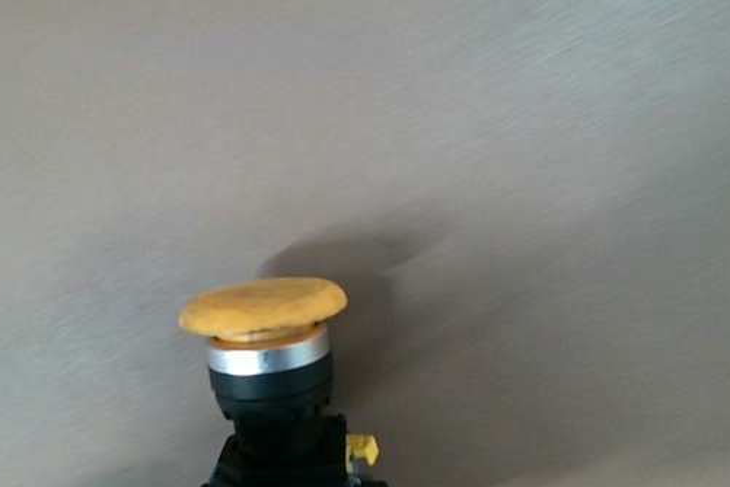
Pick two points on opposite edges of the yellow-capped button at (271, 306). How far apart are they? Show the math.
Real size ≈ 3.7 cm
Endpoints: (181, 326), (345, 291)
Apparent size = √((345 - 181)² + (326 - 291)²) = 168 px
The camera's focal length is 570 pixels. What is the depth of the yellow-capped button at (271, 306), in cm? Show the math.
Distance = focal length × real size / apparent size = 570 × 3.7 / 168 = 12.6 cm
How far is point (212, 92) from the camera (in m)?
0.148
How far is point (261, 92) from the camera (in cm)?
14.6
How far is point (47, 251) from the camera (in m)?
0.167
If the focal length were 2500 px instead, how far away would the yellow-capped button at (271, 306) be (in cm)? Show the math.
Distance = focal length × real size / apparent size = 2500 × 3.7 / 168 = 55.1 cm
